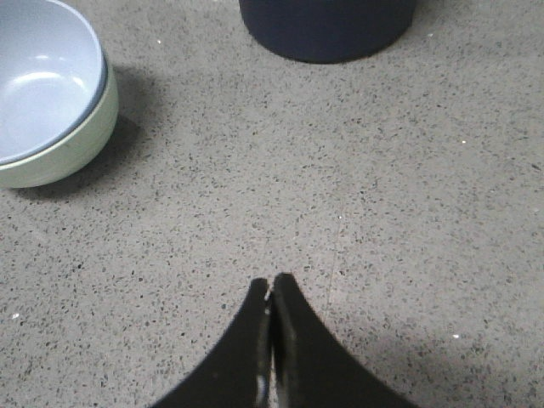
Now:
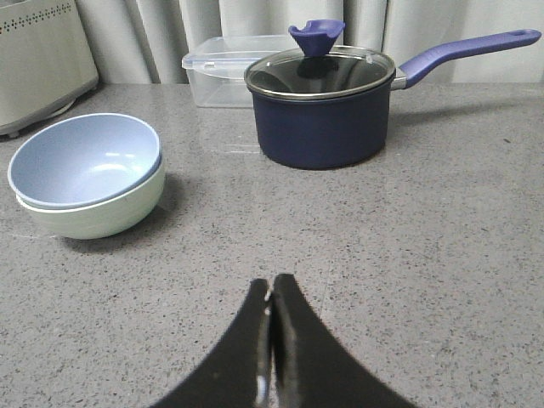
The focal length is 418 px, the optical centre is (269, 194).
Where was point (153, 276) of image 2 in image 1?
[123, 237]
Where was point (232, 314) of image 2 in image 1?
[223, 297]
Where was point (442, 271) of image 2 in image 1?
[478, 232]
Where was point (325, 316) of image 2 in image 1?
[335, 299]
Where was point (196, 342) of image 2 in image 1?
[183, 334]
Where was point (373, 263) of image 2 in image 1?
[393, 219]
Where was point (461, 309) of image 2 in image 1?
[499, 291]
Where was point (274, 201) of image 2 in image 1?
[267, 117]
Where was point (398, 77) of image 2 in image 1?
out of view
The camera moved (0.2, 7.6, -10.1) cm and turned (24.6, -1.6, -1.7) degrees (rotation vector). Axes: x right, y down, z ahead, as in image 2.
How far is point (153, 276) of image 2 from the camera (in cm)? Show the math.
In image 1: (123, 237)
Lens distortion: small
With the camera's turn undone = (123, 237) rotated by (-24.6, 1.6, 1.7) degrees = (111, 433)
Shift in y = 433 - 276 = 157 px
Pixels from centre = 433 - 194 = 239 px
Depth = (focal length * move down - pixels from centre * move ahead) / shift = (418 * 7.6 - 239 * (-10.1)) / 157 = (3176.8 - (-2413.9)) / 157 = 5590.7 / 157 = 35.6 cm
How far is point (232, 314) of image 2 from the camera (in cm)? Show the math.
In image 1: (223, 297)
Lens distortion: small
With the camera's turn undone = (223, 297) rotated by (-24.6, 1.6, 1.7) degrees = (219, 523)
Shift in y = 523 - 314 = 209 px
Pixels from centre = 523 - 194 = 329 px
Depth = (focal length * move down - pixels from centre * move ahead) / shift = (418 * 7.6 - 329 * (-10.1)) / 209 = (3176.8 - (-3322.9)) / 209 = 6499.7 / 209 = 31.1 cm
